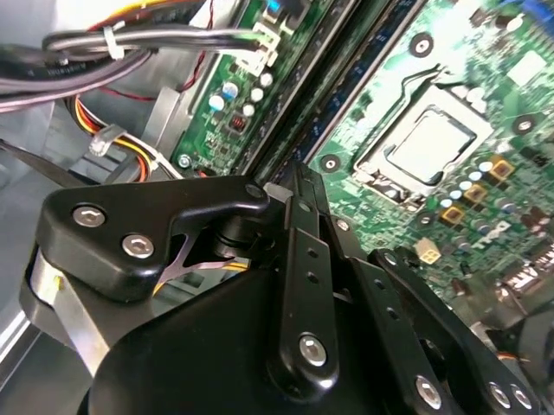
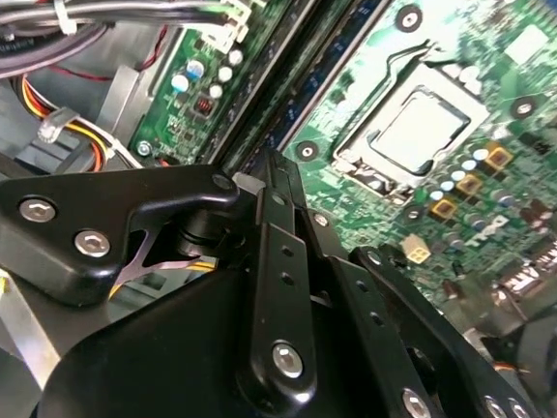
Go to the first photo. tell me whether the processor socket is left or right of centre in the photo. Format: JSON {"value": "right"}
